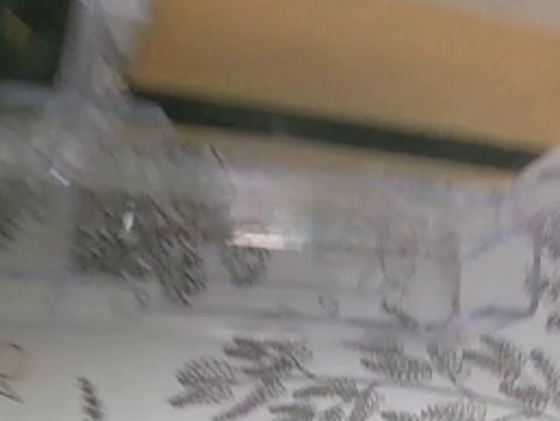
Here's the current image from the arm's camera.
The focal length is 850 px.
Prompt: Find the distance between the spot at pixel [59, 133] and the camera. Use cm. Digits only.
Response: 15.3

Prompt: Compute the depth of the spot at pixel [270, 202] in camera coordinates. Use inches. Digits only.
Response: 7.7

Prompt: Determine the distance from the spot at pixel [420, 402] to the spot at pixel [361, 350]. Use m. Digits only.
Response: 0.020

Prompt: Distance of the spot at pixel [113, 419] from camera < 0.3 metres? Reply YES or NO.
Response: YES.

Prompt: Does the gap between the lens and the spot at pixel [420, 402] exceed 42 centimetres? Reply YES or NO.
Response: NO.

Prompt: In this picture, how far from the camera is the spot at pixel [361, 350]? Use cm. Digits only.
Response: 19.7

